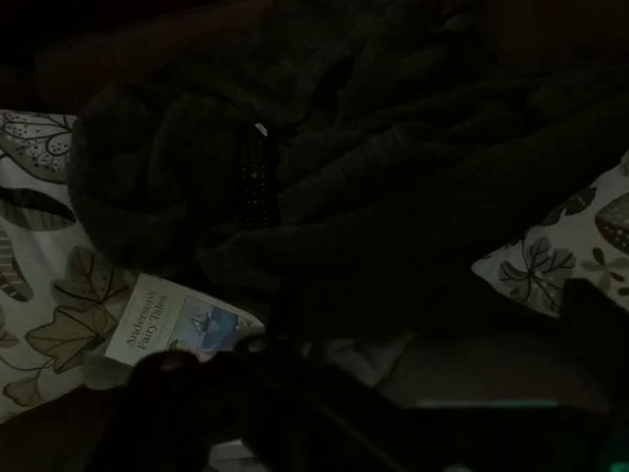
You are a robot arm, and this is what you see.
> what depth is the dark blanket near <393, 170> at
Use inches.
24.0in
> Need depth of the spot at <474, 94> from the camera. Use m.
0.610m
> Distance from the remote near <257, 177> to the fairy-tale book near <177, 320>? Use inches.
8.9in
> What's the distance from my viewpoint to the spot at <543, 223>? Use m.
0.596m
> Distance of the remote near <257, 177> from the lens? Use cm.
68.5cm
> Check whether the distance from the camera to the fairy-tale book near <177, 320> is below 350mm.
no
